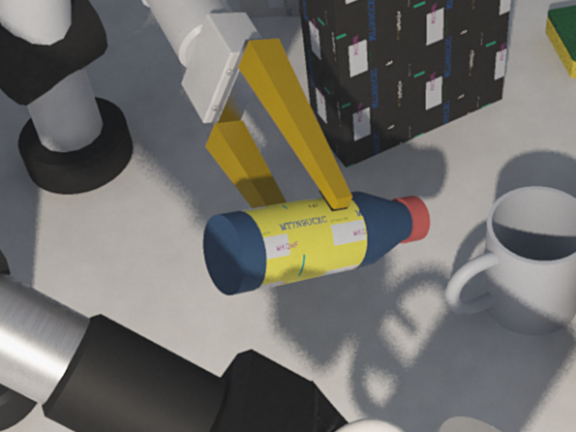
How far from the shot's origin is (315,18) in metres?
0.732

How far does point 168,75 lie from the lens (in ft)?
2.992

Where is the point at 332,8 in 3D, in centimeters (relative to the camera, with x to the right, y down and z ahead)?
(3.2, -14.7, 69.1)

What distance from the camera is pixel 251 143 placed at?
2.226ft

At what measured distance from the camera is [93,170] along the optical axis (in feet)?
2.630

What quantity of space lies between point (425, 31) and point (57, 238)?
0.334m

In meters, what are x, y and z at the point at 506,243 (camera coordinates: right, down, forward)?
(0.157, 0.020, 0.708)

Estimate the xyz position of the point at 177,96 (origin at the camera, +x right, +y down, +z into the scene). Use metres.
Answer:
(-0.101, -0.109, 0.891)

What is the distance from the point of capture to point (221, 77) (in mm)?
655

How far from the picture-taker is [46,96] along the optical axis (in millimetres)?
759

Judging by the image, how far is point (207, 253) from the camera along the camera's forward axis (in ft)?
1.915

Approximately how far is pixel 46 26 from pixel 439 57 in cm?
30.2

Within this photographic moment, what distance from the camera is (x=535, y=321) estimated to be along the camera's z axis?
2.208 feet

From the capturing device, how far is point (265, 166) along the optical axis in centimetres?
66.9
